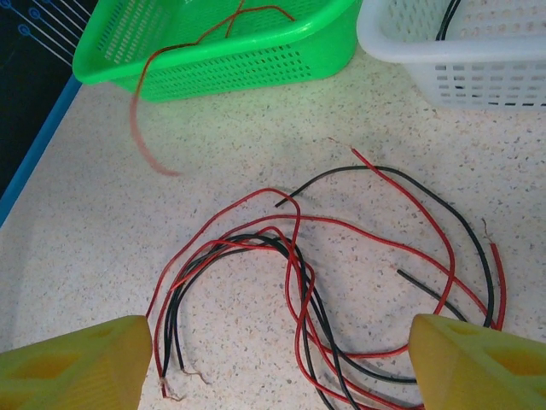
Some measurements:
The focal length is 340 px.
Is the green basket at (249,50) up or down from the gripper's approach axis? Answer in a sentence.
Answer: To aim directly at the green basket at (249,50), the end effector must shift, in its own frame, up.
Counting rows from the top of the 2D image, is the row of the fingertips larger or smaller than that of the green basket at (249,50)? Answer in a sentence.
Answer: The row number is larger for the fingertips.
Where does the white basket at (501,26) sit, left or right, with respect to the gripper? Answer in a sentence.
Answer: To line up with the white basket at (501,26), the gripper must shift right.
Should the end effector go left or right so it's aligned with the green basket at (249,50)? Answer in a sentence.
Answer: Measured against the claw, the green basket at (249,50) lies left.
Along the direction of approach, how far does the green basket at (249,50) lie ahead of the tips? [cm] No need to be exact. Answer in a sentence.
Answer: To be level with the green basket at (249,50), the gripper must still advance 27 cm.
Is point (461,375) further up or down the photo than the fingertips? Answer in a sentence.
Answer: In the photo, point (461,375) appears further down.
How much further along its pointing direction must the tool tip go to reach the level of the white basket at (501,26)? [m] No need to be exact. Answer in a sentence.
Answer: In the gripper's forward direction, the gap from the tips to the white basket at (501,26) measures 0.25 m.
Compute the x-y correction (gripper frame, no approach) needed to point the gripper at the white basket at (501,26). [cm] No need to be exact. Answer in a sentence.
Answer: To line the gripper up with the white basket at (501,26) in its own frame, it should move 19 cm right and 9 cm up.
